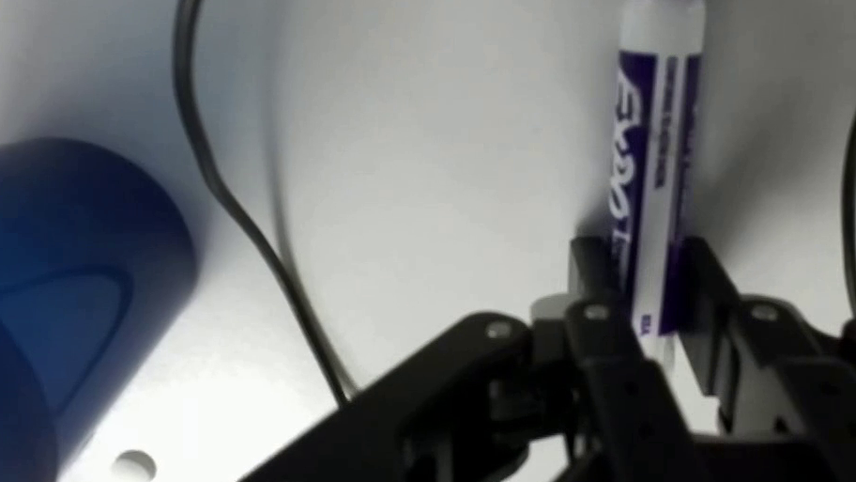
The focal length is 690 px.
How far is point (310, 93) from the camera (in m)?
0.166
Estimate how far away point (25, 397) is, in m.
0.104
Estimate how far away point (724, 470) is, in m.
0.089
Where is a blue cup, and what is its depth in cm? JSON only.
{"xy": [52, 241], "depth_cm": 12.6}
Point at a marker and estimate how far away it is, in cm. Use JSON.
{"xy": [649, 174], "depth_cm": 14.3}
